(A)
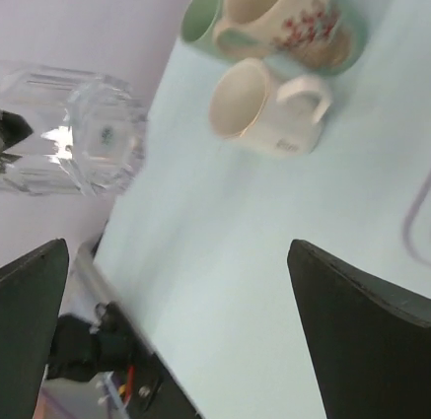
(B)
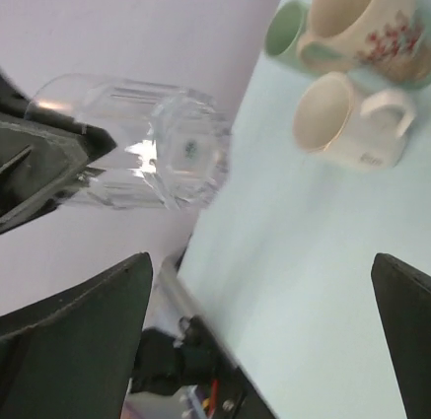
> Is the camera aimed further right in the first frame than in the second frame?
yes
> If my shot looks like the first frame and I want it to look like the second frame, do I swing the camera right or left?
left
